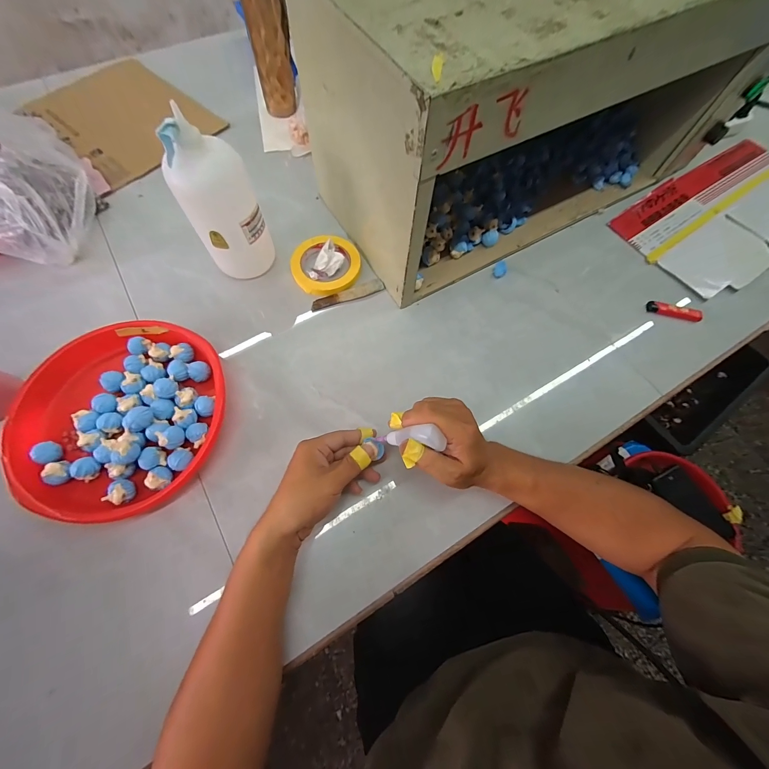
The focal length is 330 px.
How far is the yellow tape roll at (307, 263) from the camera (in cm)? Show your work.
Opposite edges: (289, 265), (361, 265)
Physical span ≈ 11.6 cm
Apparent span = 361 - 289 = 72 px
Distance = focal length · physical span / apparent span = 330 · 11.6 / 72 = 53.2 cm
